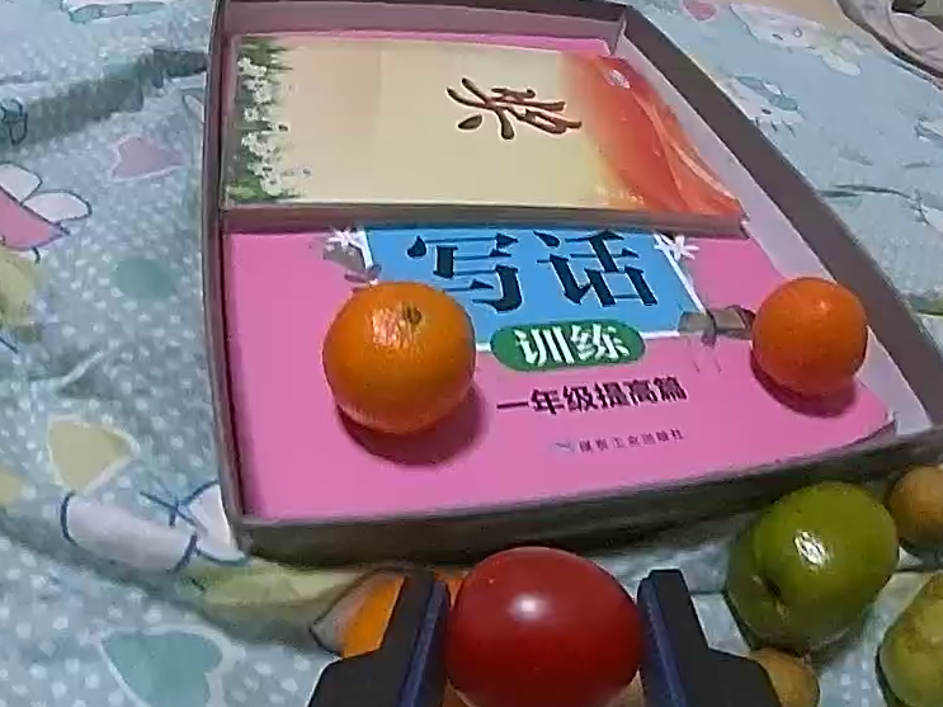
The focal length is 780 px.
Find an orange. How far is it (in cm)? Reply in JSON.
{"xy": [397, 343], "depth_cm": 18.5}
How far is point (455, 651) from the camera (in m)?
0.11
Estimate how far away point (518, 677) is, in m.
0.10
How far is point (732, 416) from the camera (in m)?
0.24
